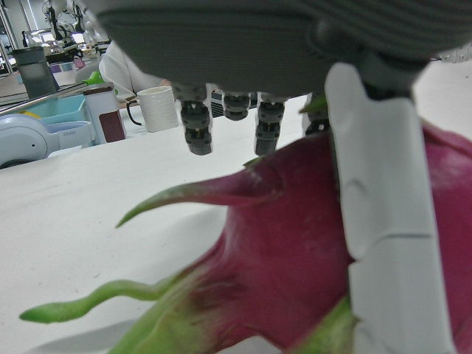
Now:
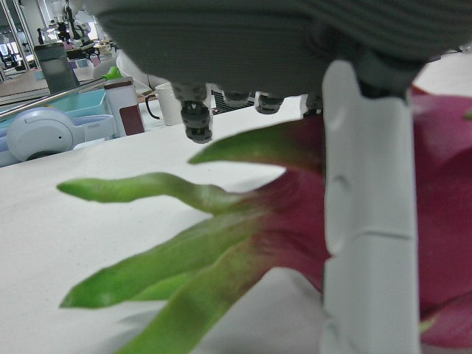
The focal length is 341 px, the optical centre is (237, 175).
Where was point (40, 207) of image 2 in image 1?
[5, 220]
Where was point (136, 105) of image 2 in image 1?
[117, 111]
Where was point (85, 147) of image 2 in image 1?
[60, 155]
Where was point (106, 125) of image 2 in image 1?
[83, 132]
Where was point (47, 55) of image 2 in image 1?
[25, 60]
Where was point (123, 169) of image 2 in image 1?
[96, 180]
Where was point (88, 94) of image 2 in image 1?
[68, 100]
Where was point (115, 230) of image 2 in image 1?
[82, 245]
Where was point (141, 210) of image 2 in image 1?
[111, 224]
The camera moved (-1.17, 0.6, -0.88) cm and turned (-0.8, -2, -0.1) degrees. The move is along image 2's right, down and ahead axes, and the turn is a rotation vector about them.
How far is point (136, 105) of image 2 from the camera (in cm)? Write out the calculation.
Match in image 1: (117, 111)
Lens distortion: small
Corrected for the turn = (117, 111) rotated by (0.8, 2, 0.1) degrees = (130, 107)
Parallax in x = 130 − 136 = -6 px, too small to triangulate
Depth ≈ 74.0 cm
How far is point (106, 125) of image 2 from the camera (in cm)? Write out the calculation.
Match in image 1: (83, 132)
Lens distortion: small
Corrected for the turn = (83, 132) rotated by (0.8, 2, 0.1) degrees = (97, 128)
Parallax in x = 97 − 106 = -9 px, too small to triangulate
Depth ≈ 55.1 cm
